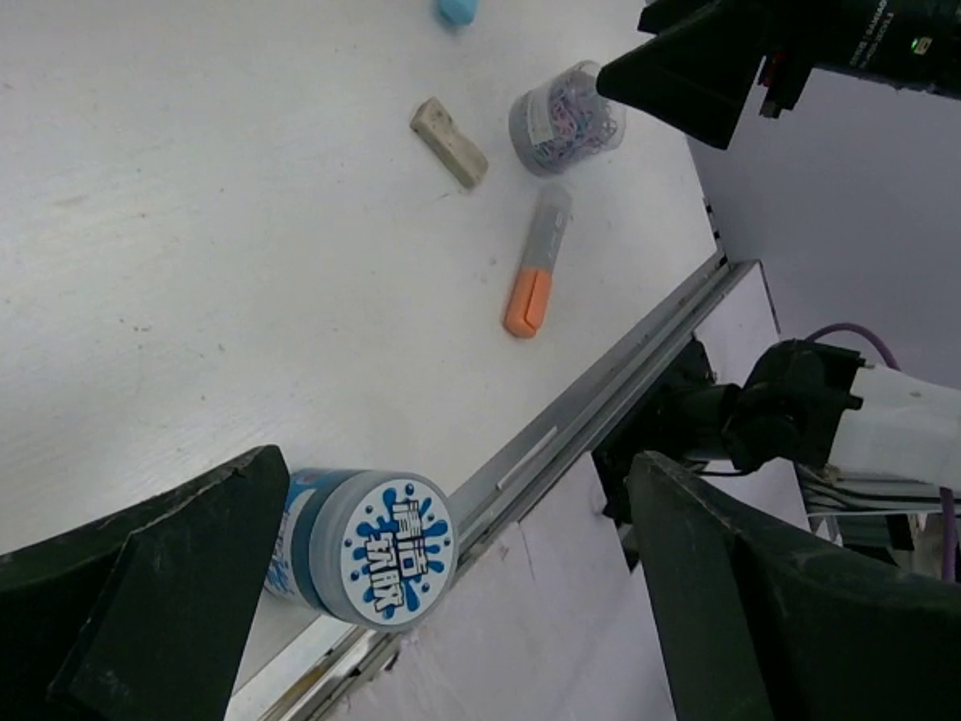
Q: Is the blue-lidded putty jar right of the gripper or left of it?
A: left
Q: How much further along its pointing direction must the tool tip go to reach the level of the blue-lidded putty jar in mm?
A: 27 millimeters
